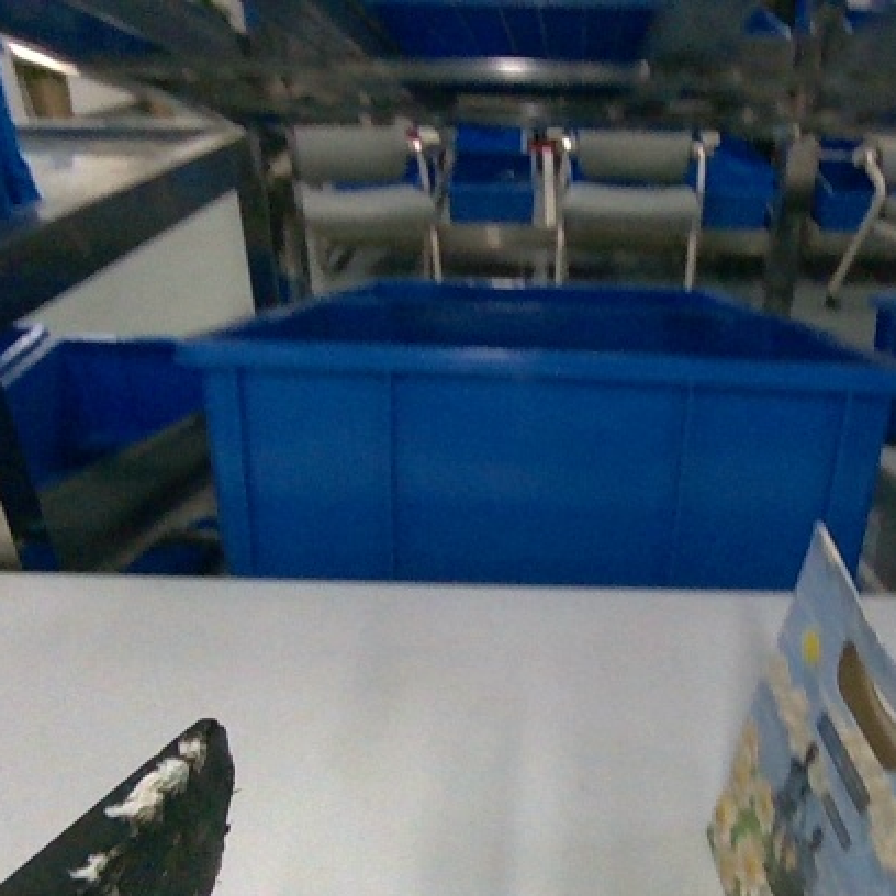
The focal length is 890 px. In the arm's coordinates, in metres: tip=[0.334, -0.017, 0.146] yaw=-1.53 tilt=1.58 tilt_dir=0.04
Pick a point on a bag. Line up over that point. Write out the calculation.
Bag: at (853, 877)
Going straight down, the gripper lands: below the image
Error right in the image ≈ 0.089 m
Error up in the image ≈ 0.095 m
Image right, in the arm's axes = (cos(yaw), sin(yaw)) = (cos(-1.53), sin(-1.53)) = (0.041, -0.999)
Image up, in the arm's axes = (-sin(yaw), cos(yaw)) = (0.999, 0.041)
Move = error right · image right + error up · image up = 0.089 · (0.041, -0.999) + 0.095 · (0.999, 0.041) = (0.099, -0.085) m
Target = tip + move = (0.334, -0.017) + (0.099, -0.085) = (0.433, -0.102) m
Distance to move = √(0.099² + (-0.085)²) = 0.130 m
Already lined up (within 0.02 m)? 0.130 ≥ 0.02, so no
